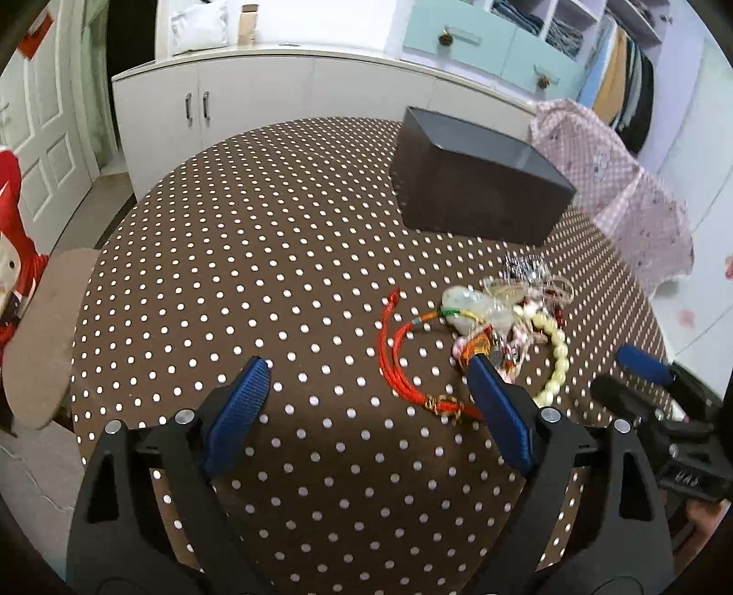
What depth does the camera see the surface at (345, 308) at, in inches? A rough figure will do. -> Around 6in.
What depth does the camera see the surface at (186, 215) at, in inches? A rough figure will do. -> Around 7in.
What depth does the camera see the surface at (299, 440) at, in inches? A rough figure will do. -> Around 4in.
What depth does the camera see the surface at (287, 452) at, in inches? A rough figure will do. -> Around 4in.
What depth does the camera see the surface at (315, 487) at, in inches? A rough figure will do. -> Around 4in.
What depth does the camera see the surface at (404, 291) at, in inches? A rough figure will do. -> Around 6in.
